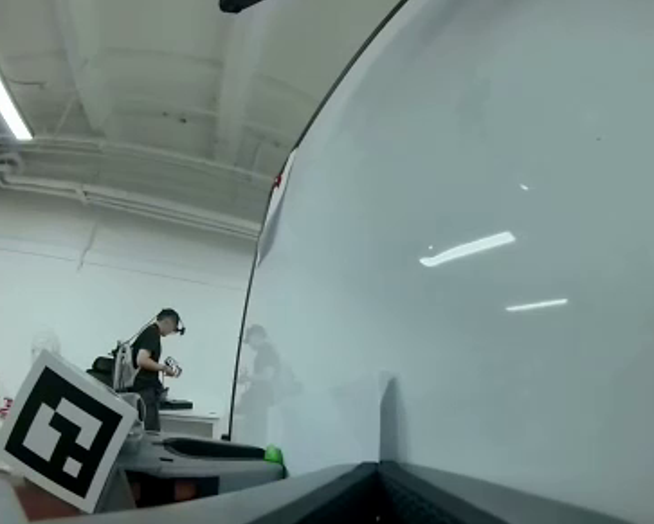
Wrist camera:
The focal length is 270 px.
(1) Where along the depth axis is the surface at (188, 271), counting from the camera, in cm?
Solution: about 300.9 centimetres
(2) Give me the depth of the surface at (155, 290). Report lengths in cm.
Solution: about 281.5 centimetres
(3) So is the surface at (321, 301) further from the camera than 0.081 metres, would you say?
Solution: yes
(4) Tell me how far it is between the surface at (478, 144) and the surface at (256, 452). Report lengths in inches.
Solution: about 10.8 inches
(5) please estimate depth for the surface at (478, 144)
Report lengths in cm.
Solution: about 9.7 centimetres
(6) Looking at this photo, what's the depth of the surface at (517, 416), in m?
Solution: about 0.051 metres
